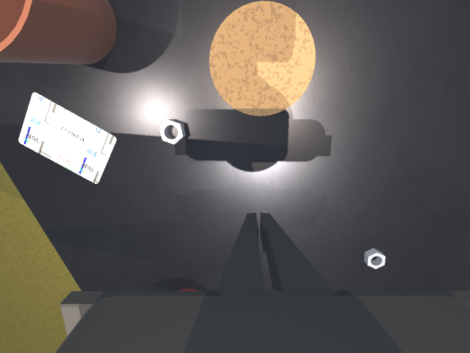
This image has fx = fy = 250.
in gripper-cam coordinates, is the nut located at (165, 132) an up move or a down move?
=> That's a move up.
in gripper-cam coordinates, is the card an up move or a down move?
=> That's a move up.
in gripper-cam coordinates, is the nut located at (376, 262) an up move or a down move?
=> That's a move down.
